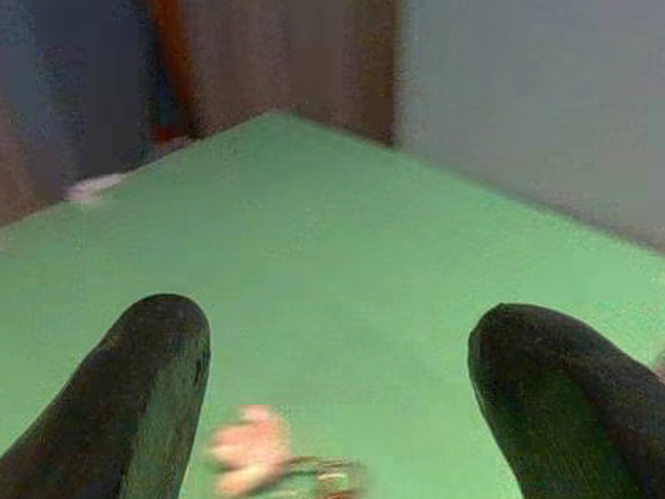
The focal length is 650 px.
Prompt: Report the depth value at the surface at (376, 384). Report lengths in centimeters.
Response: Somewhere near 38 centimeters.

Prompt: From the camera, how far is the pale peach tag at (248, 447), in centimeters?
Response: 32 centimeters from the camera.

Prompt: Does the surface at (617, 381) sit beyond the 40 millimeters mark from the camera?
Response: Yep

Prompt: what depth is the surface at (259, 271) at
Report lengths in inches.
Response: It's 19 inches away.

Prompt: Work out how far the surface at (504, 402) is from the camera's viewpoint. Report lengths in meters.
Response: Estimated at 0.09 meters.

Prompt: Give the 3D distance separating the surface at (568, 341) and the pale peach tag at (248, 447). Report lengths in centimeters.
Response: My estimate is 26 centimeters.

